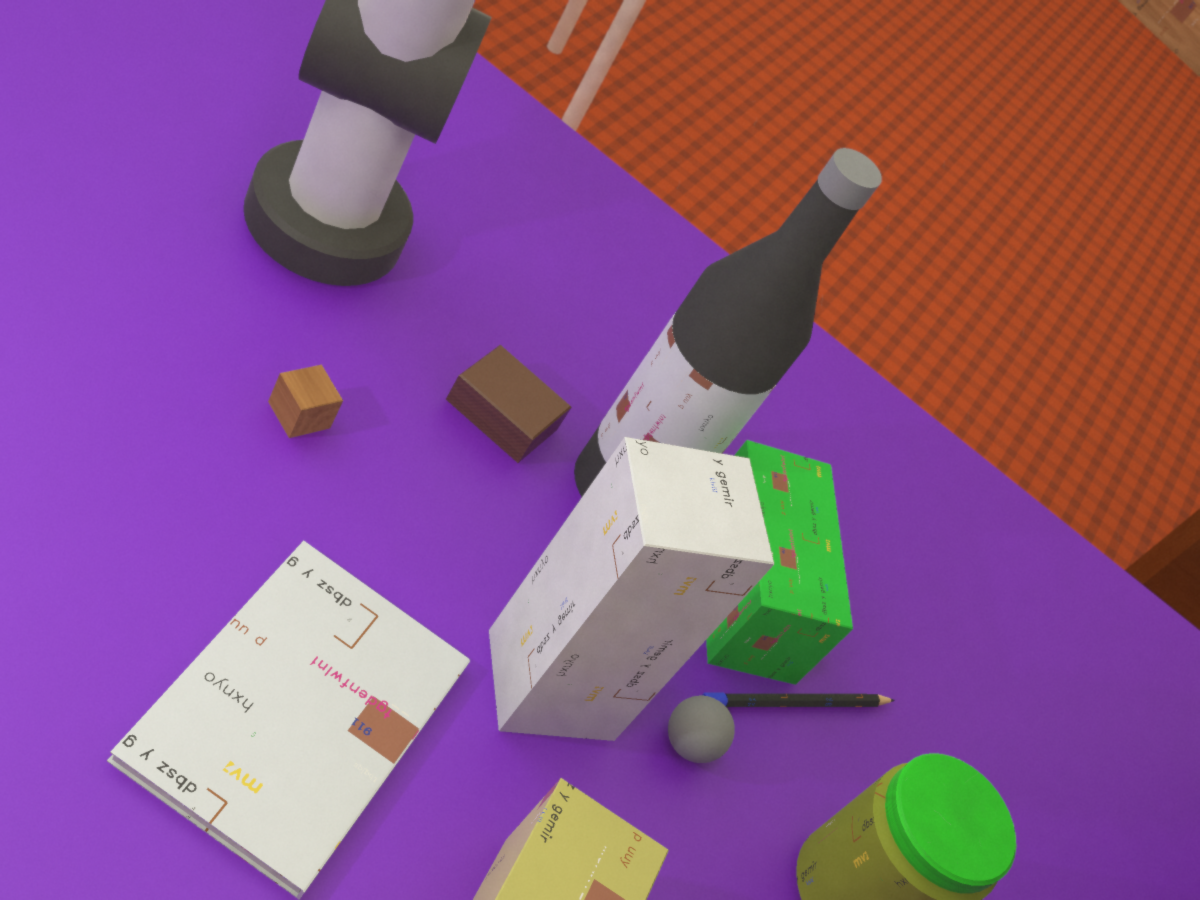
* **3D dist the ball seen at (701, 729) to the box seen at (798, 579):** 11.8cm
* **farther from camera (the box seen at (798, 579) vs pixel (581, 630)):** The box seen at (798, 579)
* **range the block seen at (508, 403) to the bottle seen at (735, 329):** 18.7cm
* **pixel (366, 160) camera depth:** 97.1cm
